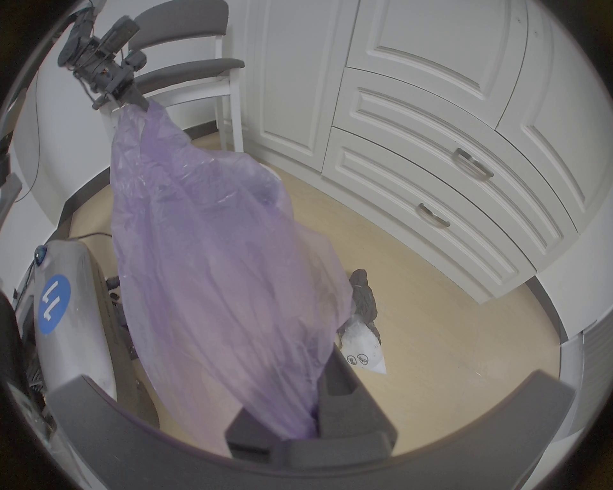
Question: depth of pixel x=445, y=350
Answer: ~13.3 in

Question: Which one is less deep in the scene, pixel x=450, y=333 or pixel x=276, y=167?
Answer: pixel x=450, y=333

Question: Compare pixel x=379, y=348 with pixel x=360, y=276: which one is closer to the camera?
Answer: pixel x=379, y=348

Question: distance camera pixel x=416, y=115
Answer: ~11.3 in

